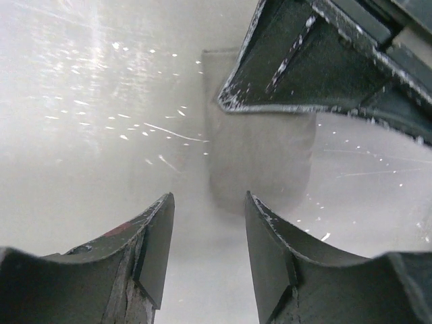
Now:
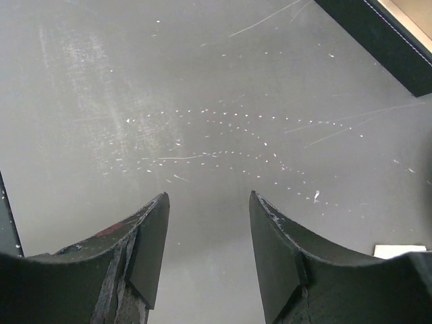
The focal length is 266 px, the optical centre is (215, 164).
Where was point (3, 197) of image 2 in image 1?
out of view
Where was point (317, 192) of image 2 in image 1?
[327, 234]
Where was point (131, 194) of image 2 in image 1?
[84, 163]
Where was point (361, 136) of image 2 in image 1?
[400, 185]
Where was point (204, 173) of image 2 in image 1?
[203, 168]
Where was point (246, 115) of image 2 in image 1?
hidden
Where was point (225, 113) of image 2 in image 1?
hidden
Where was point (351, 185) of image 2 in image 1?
[364, 238]
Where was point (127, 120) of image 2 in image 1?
[115, 44]
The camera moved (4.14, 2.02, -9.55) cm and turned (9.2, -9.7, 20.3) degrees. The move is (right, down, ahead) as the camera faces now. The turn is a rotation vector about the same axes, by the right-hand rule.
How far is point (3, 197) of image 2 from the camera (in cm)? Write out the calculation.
In image 1: out of view, so can't triangulate
Estimated depth: about 25.9 cm
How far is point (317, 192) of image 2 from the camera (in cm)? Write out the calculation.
In image 1: (327, 234)
Lens distortion: small
Without the rotation = (327, 234) rotated by (-9.2, 9.7, -20.3) degrees = (420, 231)
Parallax in x = 420 - 317 = 103 px
Pixels from centre = 420 - 215 = 205 px
Depth = (focal length * move right - pixels from centre * move ahead) / parallax = (266 * 4.14 - 205 * (-9.55)) / 103 = (1101.24 - (-1957.75)) / 103 = 3058.99 / 103 = 29.7 cm
